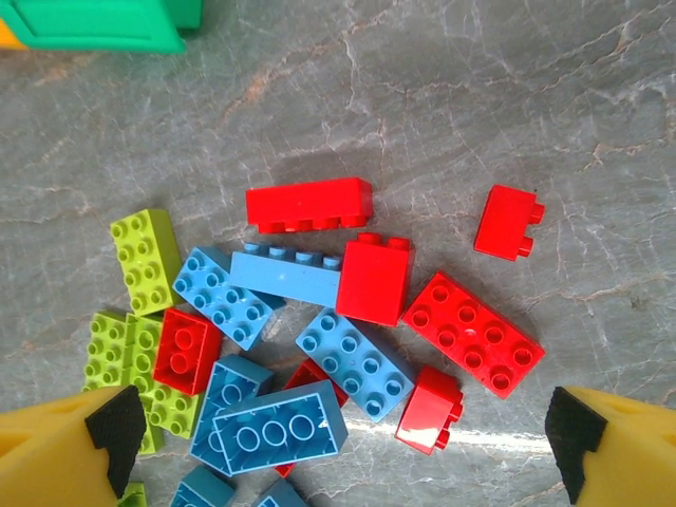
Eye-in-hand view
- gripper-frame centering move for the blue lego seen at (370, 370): right by 1.5cm; down by 8.2cm
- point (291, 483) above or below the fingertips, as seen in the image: below
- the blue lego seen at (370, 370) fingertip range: 13.2cm
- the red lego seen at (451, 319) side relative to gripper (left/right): right
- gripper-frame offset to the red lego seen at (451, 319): right by 5.4cm; down by 5.0cm; forward by 10.3cm
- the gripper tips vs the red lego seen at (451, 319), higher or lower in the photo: lower
